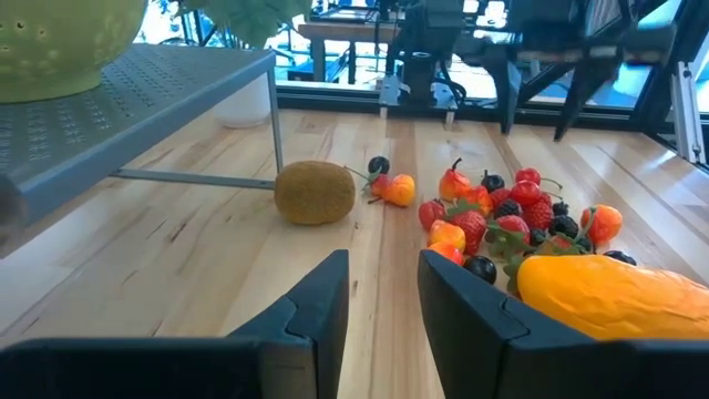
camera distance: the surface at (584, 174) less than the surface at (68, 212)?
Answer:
No.
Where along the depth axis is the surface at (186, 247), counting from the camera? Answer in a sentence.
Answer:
The depth is 29.4cm.
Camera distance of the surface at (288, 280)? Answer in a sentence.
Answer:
The camera is 26.6cm from the surface at (288, 280).
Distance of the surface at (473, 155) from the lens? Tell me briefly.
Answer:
Estimated at 46.8cm.
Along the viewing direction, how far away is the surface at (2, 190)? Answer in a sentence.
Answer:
The depth is 10.9cm.
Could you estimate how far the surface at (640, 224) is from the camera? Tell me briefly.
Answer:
34.2cm from the camera.
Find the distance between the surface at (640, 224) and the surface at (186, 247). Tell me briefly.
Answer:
Somewhere around 41.7cm.
